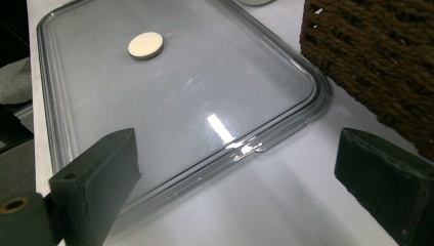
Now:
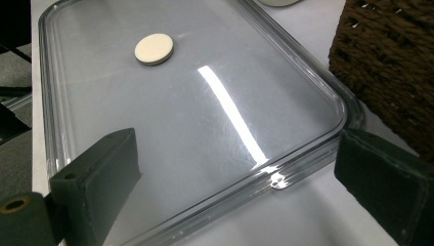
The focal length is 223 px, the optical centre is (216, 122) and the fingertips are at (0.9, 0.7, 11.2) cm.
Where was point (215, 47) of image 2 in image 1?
[200, 41]
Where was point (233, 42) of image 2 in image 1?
[217, 36]
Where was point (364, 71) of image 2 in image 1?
[328, 49]
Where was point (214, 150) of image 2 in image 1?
[202, 125]
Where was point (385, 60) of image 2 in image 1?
[342, 37]
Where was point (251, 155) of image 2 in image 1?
[235, 126]
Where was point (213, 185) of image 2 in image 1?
[202, 153]
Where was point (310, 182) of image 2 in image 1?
[287, 145]
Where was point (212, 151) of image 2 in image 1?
[201, 126]
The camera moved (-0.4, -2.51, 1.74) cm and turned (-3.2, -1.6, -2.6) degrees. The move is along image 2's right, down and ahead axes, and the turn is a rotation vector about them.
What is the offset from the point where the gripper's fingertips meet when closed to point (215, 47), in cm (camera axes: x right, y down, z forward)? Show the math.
Match in image 1: (200, 41)
Lens distortion: small
Corrected for the turn = (200, 41) rotated by (3.2, 1.6, 2.6) degrees = (210, 26)
Shift in y = 26 − 47 = -21 px
Pixels from centre = 26 − 122 = -96 px
Depth = (focal length × move down − pixels from centre × move ahead) / shift = (223 × (-2.51) − (-96) × 1.74) / (-21) = (-559.73 − (-167.04)) / (-21) = -392.69 / (-21) = 18.7 cm
Right of the camera = (x − centre x) × depth / focal length = (215 − 216) × 18.7 / 223 = -0.1 cm
Down from the camera = (y − centre y) × depth / focal length = (47 − 122) × 18.7 / 223 = -6.3 cm
From the fingertips = (right, down, depth) − fingertips = (-0.1, -6.3, 18.7) − (0.9, 0.7, 11.2) = (-1.0, -7.0, 7.5) cm
If I closed now, would that point be between the fingertips? no
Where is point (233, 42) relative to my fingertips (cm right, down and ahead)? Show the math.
Match in image 1: (217, 36)
Lens distortion: small
Corrected for the turn = (217, 36) rotated by (3.2, 1.6, 2.6) degrees = (228, 22)
Shift in y = 22 − 42 = -20 px
Pixels from centre = 22 − 122 = -100 px
Depth = (focal length × move down − pixels from centre × move ahead) / shift = (223 × (-2.51) − (-100) × 1.74) / (-20) = (-559.73 − (-174)) / (-20) = -385.73 / (-20) = 19.3 cm
Right of the camera = (x − centre x) × depth / focal length = (233 − 216) × 19.3 / 223 = 1.5 cm
Down from the camera = (y − centre y) × depth / focal length = (42 − 122) × 19.3 / 223 = -6.9 cm
From the fingertips = (right, down, depth) − fingertips = (1.5, -6.9, 19.3) − (0.9, 0.7, 11.2) = (0.6, -7.6, 8.1) cm
If I closed now, would that point be between the fingertips? no
